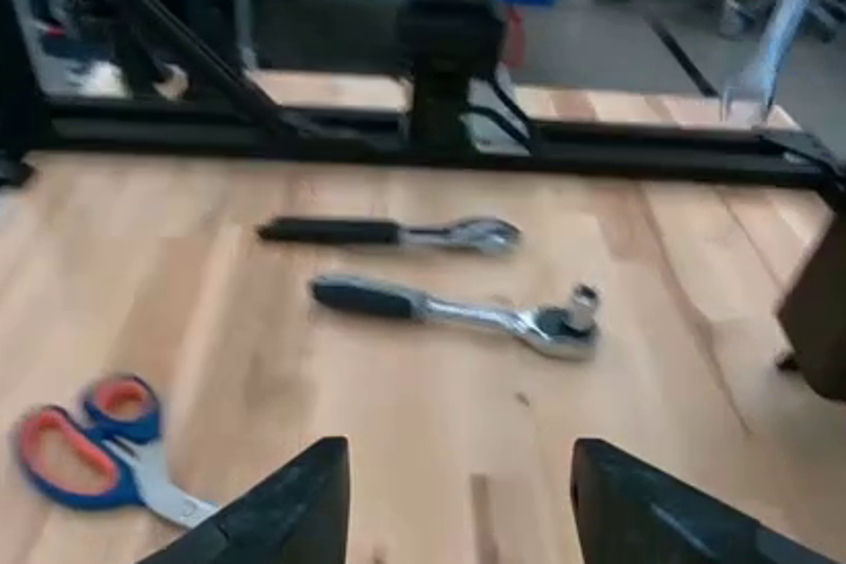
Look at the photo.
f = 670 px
Query: In this wrist-cam shot, is the scissors at <116, 443> on the left or the right side of the fingers?
Result: Left!
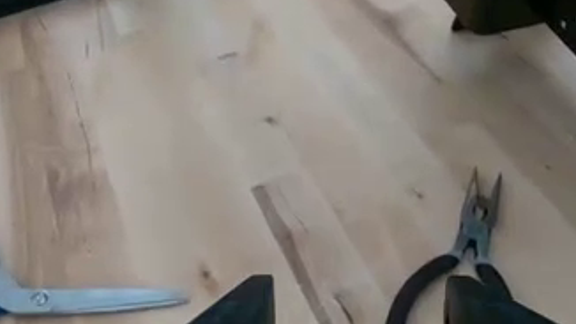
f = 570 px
Query: In this wrist-cam shot, is the dark-handled pliers on the left or the right side of the fingers?
Result: Right!
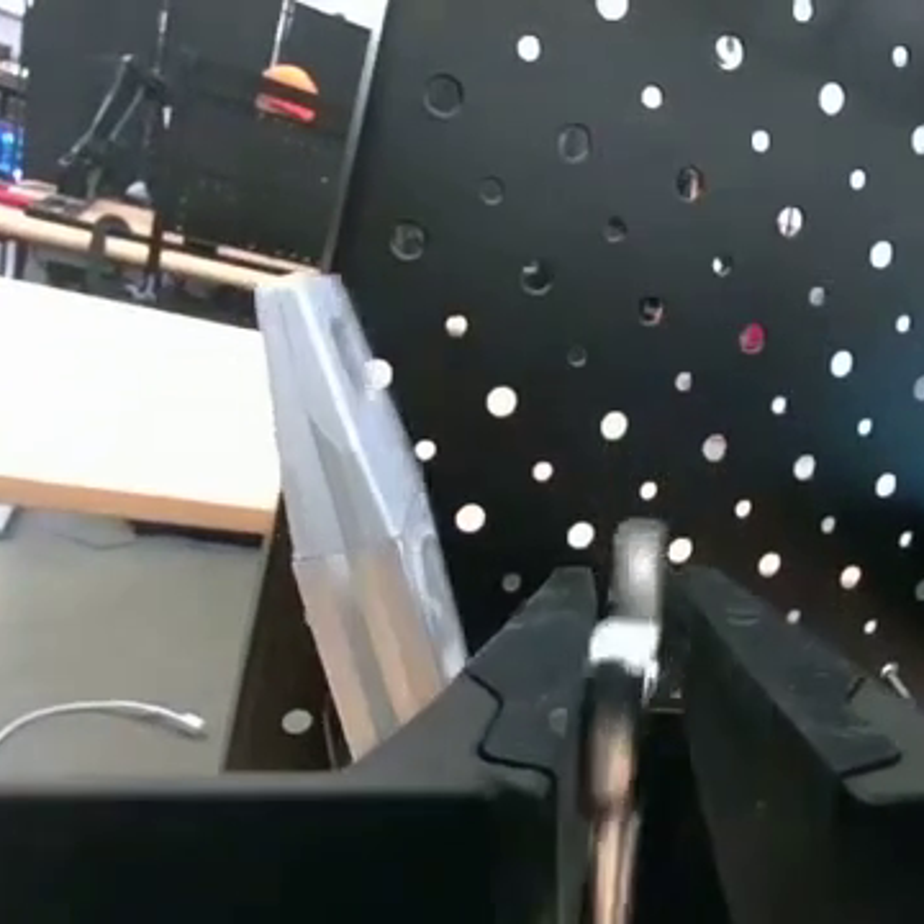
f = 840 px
Query: In this wrist-cam shot, is the peg board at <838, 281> on the left or the right side of the fingers?
Result: Right!
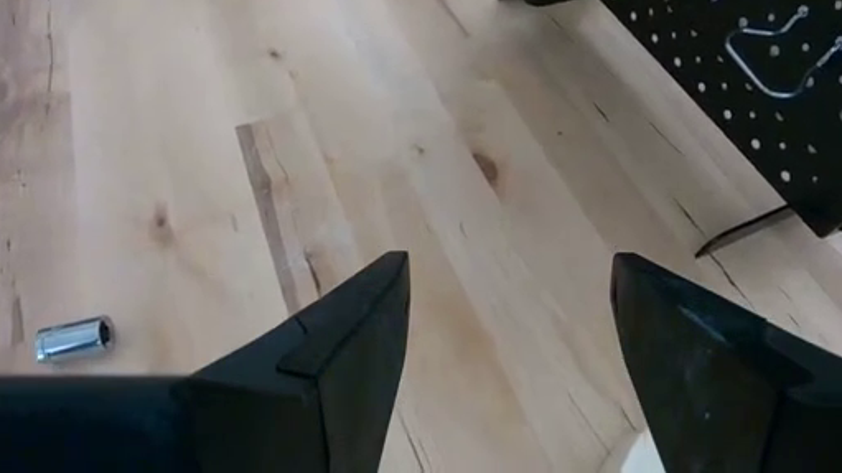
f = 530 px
Query: In this wrist-cam shot, is the short silver cylinder on the left or the right side of the fingers?
Result: Left!
